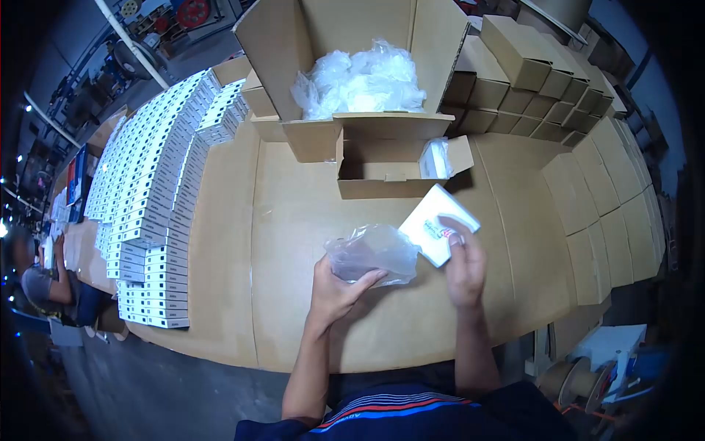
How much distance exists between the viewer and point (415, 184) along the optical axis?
40.1 centimetres

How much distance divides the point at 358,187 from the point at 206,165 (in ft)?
1.551

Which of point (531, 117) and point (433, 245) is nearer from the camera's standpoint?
point (433, 245)

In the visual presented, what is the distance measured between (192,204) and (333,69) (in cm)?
51.2

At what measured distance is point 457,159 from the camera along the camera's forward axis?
0.383 m

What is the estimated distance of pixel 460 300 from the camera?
0.867 feet

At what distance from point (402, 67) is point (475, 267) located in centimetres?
52.1

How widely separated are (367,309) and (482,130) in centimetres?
56.2

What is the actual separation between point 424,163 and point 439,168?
0.063 metres

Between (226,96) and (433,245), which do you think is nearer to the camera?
(433,245)

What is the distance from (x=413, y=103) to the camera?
1.424 ft

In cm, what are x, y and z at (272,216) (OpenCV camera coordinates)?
(-17.8, -1.1, 52.0)

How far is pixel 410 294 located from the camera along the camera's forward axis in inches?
16.73

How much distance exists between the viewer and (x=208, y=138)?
555 millimetres

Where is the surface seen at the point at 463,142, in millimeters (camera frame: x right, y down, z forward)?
(230, -154, 386)

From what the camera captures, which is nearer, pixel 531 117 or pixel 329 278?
pixel 329 278

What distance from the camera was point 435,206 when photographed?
0.294 m

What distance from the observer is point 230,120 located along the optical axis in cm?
55.2

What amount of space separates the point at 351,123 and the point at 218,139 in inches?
17.44

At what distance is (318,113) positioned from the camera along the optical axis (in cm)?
44.6

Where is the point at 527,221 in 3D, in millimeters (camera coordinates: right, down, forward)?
(448, 2, 430)
